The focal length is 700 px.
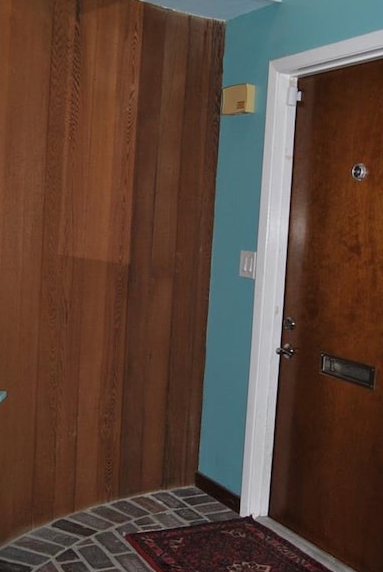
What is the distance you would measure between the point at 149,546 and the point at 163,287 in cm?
116

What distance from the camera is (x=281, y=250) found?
316cm

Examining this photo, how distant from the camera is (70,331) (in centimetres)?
303

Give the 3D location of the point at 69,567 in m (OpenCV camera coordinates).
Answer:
(-0.47, 1.08, 2.69)

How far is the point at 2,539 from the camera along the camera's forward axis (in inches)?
110

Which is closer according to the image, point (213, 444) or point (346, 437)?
point (346, 437)

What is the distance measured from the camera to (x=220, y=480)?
11.4 ft

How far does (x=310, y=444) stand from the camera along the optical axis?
3.05 metres

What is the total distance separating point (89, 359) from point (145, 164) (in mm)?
926

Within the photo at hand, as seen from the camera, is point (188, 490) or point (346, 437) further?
point (188, 490)

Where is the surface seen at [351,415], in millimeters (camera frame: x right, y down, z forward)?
(628, 510, 2835)

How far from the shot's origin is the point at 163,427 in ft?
11.4

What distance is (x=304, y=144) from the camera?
3073 mm

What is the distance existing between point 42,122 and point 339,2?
1.26 metres

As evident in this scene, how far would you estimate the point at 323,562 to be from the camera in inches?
114

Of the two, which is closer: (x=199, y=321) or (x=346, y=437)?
(x=346, y=437)

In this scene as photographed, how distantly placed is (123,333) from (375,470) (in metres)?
1.23

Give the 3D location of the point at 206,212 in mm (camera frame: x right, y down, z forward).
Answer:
(73, -365, 3506)

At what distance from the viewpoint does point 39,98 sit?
9.03 ft

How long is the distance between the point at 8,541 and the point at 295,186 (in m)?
1.92

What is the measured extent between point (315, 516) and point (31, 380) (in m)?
1.33
